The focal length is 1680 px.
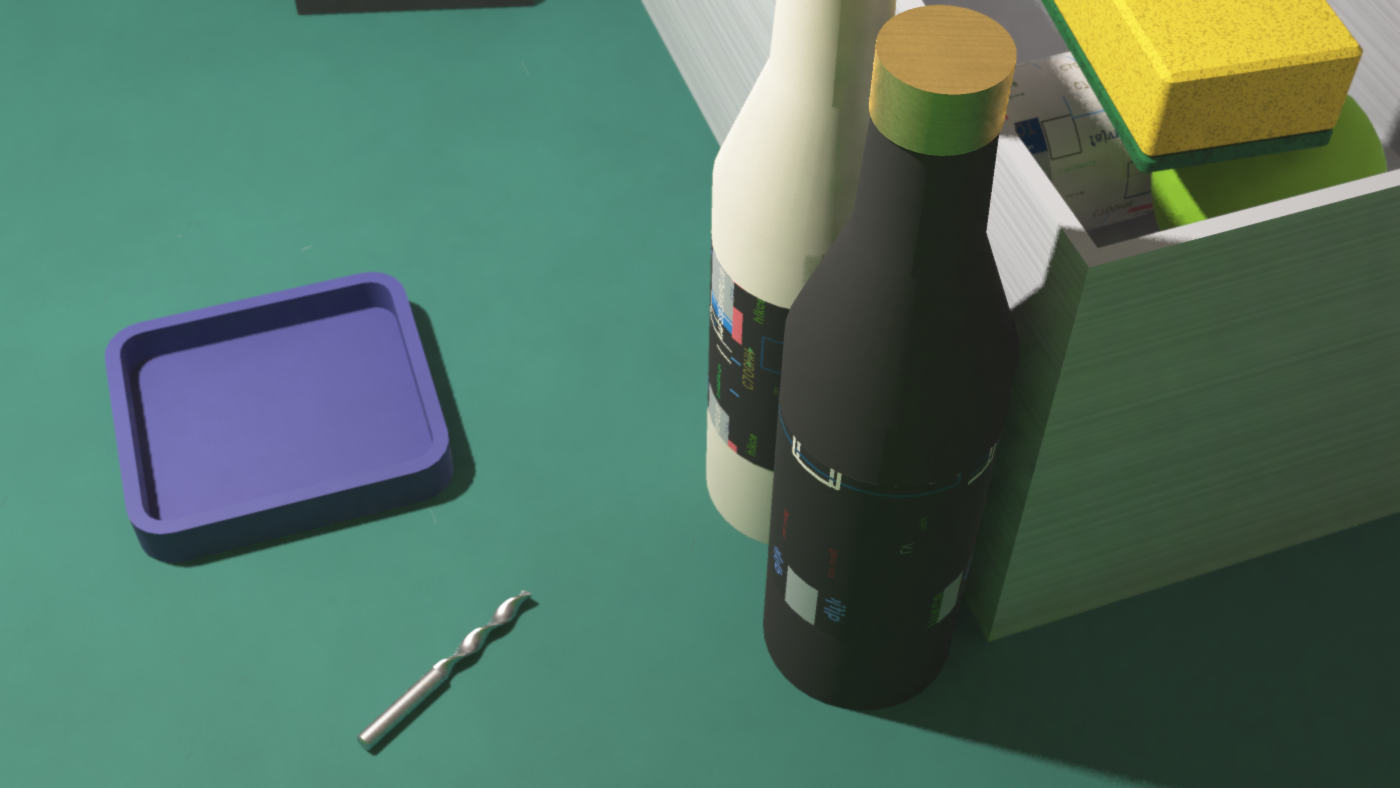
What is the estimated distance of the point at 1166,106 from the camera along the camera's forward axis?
19.45 inches

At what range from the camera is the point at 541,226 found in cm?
65.1

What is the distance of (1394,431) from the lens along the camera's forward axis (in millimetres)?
523

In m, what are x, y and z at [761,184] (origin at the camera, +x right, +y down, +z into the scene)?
(0.016, -0.056, 0.447)

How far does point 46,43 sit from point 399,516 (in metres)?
0.304

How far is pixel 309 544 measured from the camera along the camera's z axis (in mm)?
555

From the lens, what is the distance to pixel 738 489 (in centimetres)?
54.3

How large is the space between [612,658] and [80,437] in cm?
20.6

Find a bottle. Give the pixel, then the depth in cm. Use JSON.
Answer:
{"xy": [895, 380], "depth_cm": 40.5}

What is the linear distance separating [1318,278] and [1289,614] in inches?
5.69

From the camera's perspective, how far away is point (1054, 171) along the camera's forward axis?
23.45 inches

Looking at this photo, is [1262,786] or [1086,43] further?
[1086,43]

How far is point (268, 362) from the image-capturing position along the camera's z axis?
1.973 feet

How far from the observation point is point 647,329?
61.7cm

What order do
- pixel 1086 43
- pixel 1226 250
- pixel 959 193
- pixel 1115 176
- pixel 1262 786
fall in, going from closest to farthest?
pixel 959 193, pixel 1226 250, pixel 1262 786, pixel 1086 43, pixel 1115 176

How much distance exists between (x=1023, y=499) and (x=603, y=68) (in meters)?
0.317

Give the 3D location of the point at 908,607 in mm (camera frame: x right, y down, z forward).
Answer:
(59, 60, 475)
